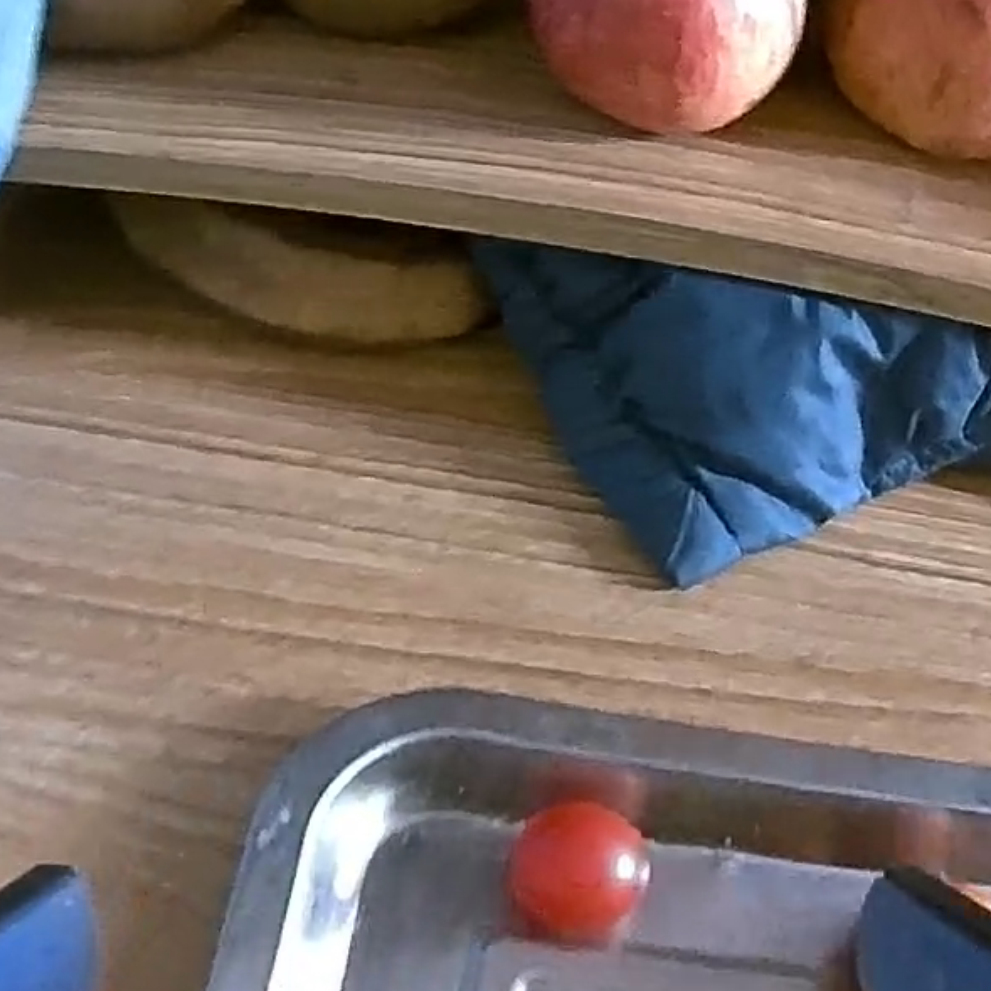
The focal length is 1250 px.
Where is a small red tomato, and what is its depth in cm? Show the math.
Position in the image: (574, 874)
Opposite edges: (550, 941), (602, 804)
Apparent size = √((602 − 550)² + (941 − 804)²) = 147 px
Physical size ≈ 2.8 cm
Distance from the camera = focal length × physical size ÷ apparent size = 1250 × 2.8 ÷ 147 = 23.8 cm
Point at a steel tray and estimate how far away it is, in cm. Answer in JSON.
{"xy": [302, 845], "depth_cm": 22.4}
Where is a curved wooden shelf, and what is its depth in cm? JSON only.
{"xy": [806, 221], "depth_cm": 26.4}
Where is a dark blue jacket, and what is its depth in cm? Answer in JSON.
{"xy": [806, 418], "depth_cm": 27.8}
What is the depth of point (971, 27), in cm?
24.3
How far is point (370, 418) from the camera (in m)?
0.31
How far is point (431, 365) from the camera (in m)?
0.32
